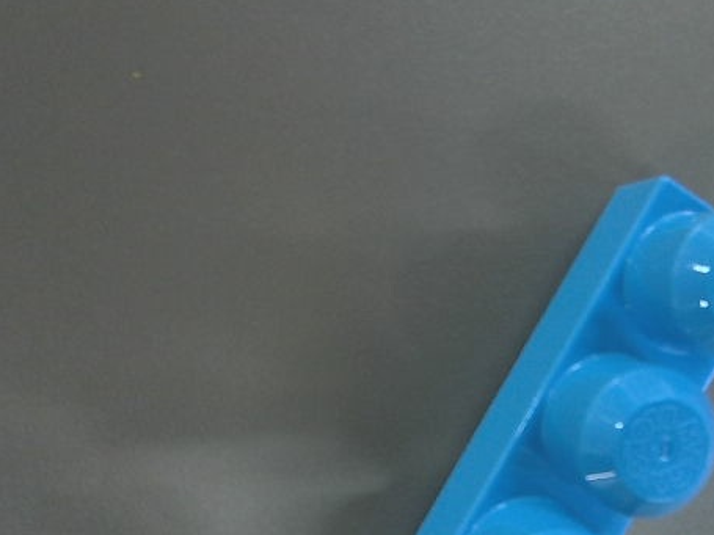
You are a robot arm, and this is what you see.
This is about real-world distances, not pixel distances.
measured distance the point at [480, 473] to the point at [214, 491] ... 2.2 inches.
the point at [228, 493] range from camera ... 6.0 inches.
measured depth of the point at [3, 245] ... 5.7 inches.
